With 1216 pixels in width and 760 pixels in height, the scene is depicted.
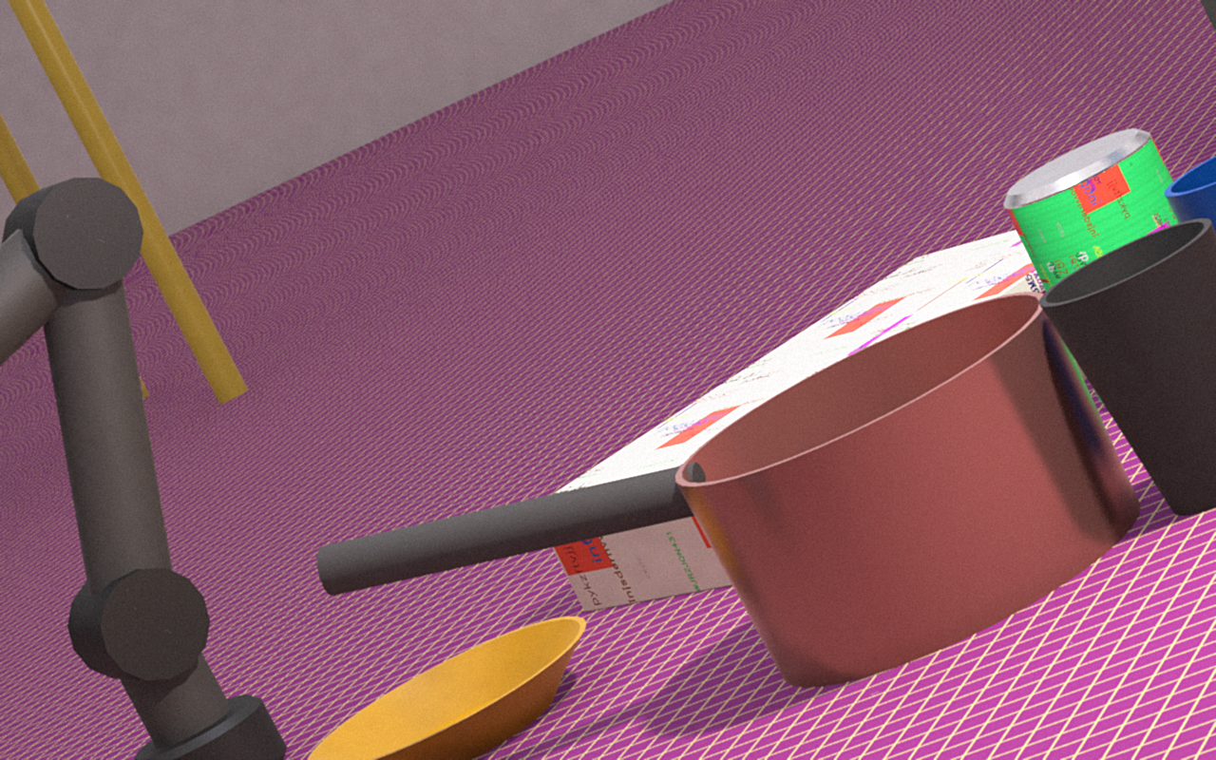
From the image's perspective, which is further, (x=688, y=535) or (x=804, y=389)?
(x=688, y=535)

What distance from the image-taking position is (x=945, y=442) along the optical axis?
164.2 centimetres

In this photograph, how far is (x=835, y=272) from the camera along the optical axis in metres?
2.69

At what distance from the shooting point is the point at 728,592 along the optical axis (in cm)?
194.5

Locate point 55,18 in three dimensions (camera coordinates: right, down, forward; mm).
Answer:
(-780, -510, 5893)

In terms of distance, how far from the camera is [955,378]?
164.3 centimetres

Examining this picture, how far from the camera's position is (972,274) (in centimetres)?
207.2

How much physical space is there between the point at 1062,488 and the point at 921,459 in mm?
64

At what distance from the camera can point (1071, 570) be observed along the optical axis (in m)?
1.66

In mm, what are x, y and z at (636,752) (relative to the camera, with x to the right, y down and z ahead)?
(12, 155, 1738)

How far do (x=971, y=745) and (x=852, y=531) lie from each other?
0.536ft

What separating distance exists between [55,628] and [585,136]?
1593mm

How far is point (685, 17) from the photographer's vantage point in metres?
5.19

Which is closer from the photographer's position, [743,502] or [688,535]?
[743,502]

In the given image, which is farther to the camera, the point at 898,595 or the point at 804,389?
the point at 804,389

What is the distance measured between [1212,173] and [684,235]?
1.44 metres

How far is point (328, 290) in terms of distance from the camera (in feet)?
13.60
